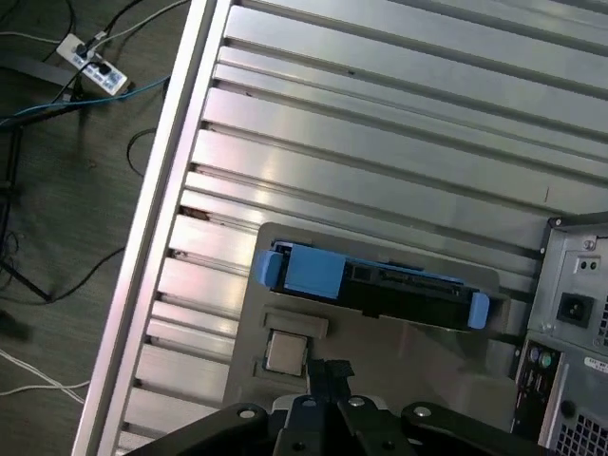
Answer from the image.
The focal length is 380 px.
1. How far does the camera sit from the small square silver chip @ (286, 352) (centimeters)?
31.8
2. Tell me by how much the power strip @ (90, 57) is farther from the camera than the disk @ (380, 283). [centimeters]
98.0
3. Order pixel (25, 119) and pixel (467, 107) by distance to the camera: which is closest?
pixel (467, 107)
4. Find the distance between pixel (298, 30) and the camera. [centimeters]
34.8
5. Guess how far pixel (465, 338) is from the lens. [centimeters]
33.1
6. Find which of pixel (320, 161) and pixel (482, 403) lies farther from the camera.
pixel (320, 161)
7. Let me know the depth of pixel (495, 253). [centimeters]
34.1
